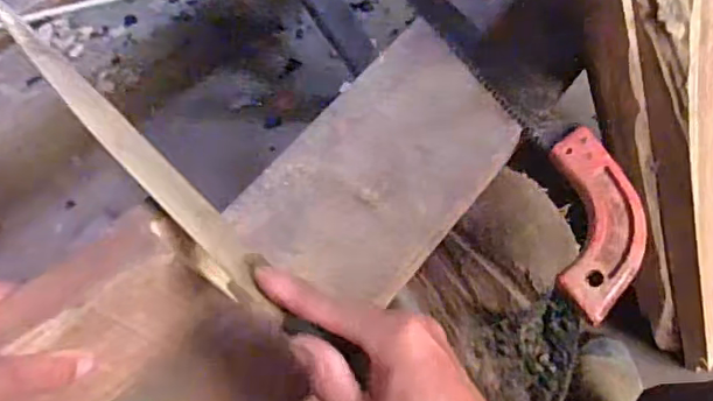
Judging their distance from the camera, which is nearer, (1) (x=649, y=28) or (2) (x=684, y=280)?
(1) (x=649, y=28)

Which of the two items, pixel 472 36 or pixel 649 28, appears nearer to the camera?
pixel 649 28

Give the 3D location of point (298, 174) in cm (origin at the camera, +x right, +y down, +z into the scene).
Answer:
(-4.4, -2.1, 54.1)

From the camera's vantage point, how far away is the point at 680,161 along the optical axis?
0.529 meters

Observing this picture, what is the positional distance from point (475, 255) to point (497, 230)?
1.37 inches

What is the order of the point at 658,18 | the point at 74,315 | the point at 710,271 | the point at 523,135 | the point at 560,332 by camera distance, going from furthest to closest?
the point at 710,271, the point at 560,332, the point at 523,135, the point at 658,18, the point at 74,315

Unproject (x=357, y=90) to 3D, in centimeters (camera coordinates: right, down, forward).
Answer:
(0.4, -9.6, 57.3)

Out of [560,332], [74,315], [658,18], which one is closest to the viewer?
[74,315]

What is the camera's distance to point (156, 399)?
0.459m

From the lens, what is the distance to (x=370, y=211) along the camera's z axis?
20.20 inches

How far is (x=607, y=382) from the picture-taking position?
2.782 feet

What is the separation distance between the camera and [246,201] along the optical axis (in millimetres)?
540

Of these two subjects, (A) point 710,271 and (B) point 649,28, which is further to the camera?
(A) point 710,271

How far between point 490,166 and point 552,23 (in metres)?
0.152

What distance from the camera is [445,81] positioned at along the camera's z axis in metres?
0.567

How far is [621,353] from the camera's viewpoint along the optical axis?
0.845 m

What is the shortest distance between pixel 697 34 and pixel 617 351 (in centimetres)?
53.7

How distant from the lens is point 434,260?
0.626 metres

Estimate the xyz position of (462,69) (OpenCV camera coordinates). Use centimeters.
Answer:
(9.6, -11.6, 57.0)

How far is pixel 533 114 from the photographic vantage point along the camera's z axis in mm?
529

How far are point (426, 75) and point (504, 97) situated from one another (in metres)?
0.074

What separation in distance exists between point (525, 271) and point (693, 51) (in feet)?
0.752

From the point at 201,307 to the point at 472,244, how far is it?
250 mm
